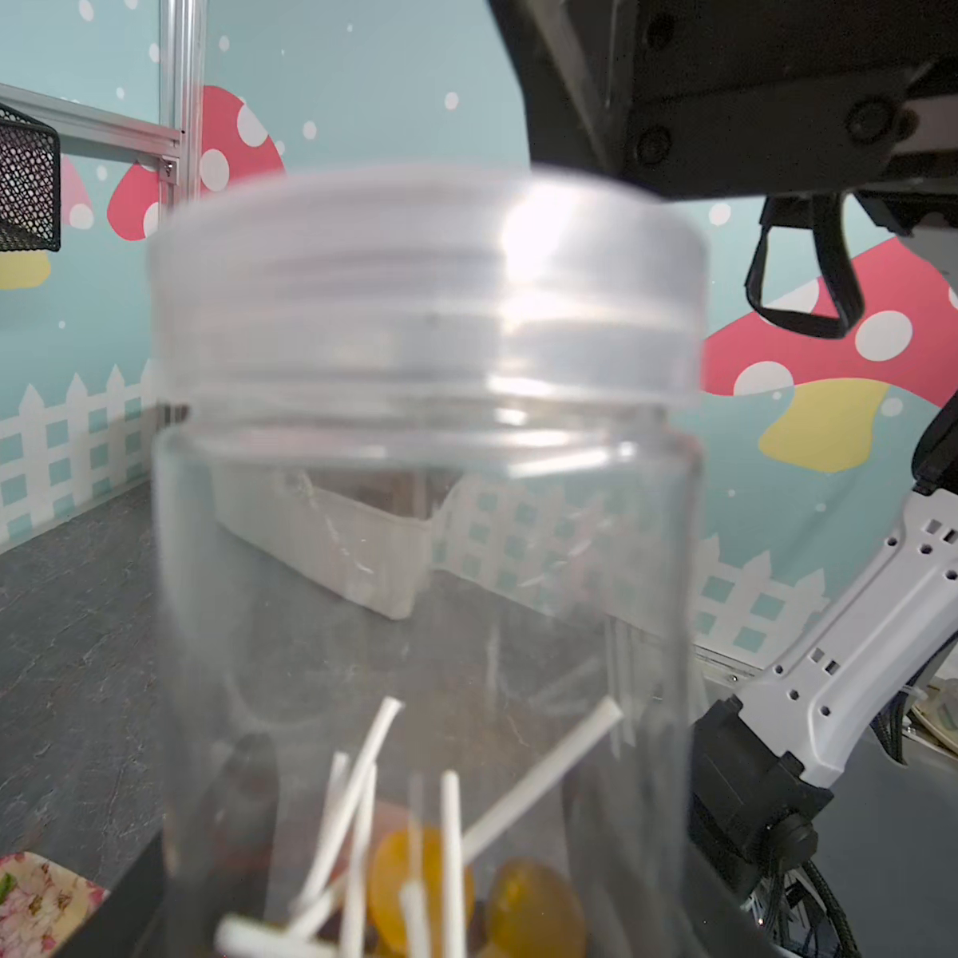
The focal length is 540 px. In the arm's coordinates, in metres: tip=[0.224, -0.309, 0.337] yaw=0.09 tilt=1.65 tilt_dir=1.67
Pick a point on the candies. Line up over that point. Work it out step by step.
Candies: at (428, 878)
Going straight down, the gripper lands at: (413, 767)
Offset right in the picture ≈ -0.004 m
Offset up in the picture ≈ -0.037 m
Picture right, in the arm's axes = (cos(yaw), sin(yaw)) = (cos(0.09), sin(0.09)) = (0.996, 0.090)
Picture up, in the arm's axes = (-sin(yaw), cos(yaw)) = (-0.090, 0.996)
Move = offset right · picture right + offset up · picture up = -0.004 · (0.996, 0.090) + (-0.037) · (-0.090, 0.996) = (-0.001, -0.037) m
New position = tip + move = (0.224, -0.309) + (-0.001, -0.037) = (0.223, -0.346) m
Distance to move = √((-0.001)² + (-0.037)²) = 0.037 m
Lined up already (within 0.02 m)? 0.037 ≥ 0.02, so no
